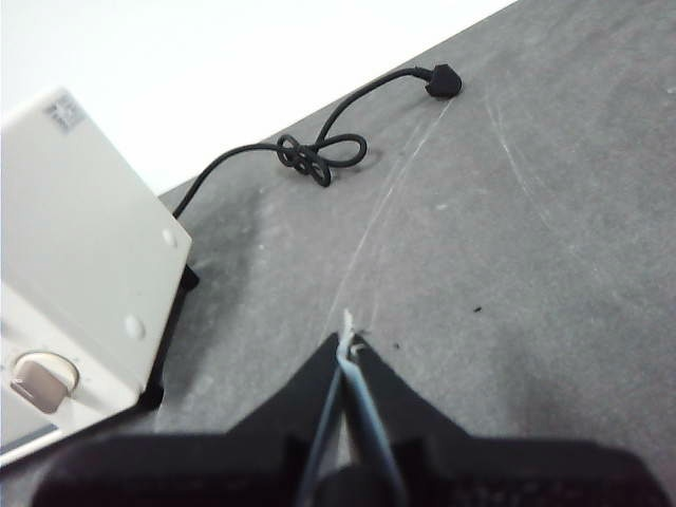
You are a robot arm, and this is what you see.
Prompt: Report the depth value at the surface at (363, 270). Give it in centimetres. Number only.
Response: 36

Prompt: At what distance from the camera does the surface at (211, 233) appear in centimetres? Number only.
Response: 54

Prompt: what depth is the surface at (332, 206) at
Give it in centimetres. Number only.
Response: 46

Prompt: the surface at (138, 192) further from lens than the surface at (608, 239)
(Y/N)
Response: Y

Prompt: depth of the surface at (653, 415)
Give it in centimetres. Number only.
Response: 19

